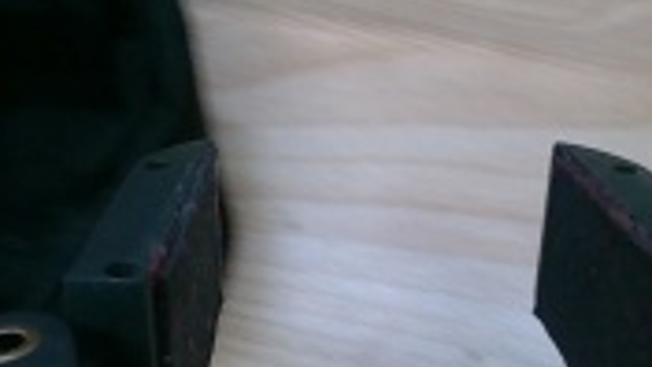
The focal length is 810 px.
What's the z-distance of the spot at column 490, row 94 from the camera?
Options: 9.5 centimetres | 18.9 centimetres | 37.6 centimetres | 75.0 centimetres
18.9 centimetres
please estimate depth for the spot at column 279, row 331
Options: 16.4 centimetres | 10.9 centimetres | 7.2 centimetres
16.4 centimetres
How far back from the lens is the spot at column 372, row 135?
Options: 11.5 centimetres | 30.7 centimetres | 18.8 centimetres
18.8 centimetres
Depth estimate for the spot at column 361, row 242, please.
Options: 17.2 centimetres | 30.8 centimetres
17.2 centimetres
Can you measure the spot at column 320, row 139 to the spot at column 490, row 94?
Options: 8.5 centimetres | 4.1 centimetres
4.1 centimetres
